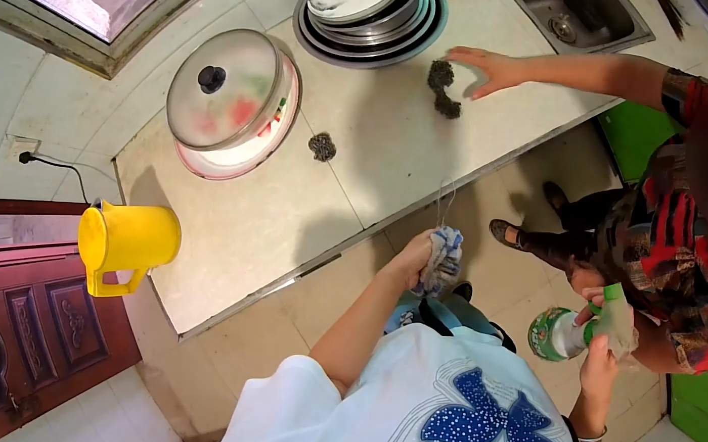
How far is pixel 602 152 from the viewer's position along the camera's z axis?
1.235 metres

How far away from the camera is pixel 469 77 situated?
24.46 inches

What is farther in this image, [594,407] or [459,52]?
[459,52]

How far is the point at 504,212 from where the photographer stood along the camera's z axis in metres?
1.317

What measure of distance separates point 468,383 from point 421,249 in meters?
0.238

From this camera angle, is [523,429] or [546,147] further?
[546,147]

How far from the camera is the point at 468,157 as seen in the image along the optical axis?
0.617 metres

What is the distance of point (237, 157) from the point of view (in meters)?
0.701

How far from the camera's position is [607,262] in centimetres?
57.4

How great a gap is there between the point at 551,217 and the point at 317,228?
1.122m

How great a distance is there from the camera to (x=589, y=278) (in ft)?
1.808

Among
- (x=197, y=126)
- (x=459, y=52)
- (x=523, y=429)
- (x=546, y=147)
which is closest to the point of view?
(x=523, y=429)

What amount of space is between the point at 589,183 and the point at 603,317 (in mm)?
1314

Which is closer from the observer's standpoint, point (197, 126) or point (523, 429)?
point (523, 429)

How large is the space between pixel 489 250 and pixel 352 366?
1.125m

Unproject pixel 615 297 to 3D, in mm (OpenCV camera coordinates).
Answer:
(247, 70, 214)

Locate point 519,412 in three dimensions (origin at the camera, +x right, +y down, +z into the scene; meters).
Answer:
(0.163, 0.193, 0.237)

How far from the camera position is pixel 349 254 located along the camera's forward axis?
4.751 ft

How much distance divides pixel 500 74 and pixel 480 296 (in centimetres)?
110.2

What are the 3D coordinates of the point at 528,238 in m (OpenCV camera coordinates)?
(0.735, 0.066, 1.178)

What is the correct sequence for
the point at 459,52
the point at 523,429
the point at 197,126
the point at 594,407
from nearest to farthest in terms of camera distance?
the point at 523,429 < the point at 594,407 < the point at 459,52 < the point at 197,126

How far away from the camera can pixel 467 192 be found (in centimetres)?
136.9

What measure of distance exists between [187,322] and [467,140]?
31.94 inches
